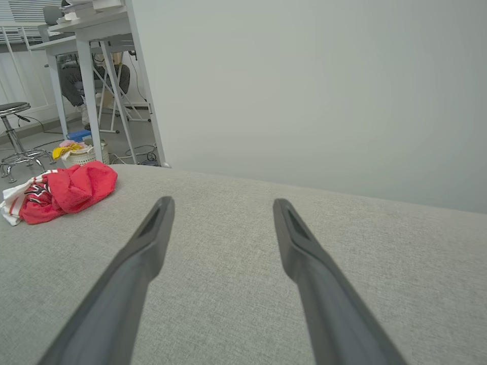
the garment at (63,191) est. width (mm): 78
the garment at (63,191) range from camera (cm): 39.4
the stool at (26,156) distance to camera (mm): 1697
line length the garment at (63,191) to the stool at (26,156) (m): 1.686
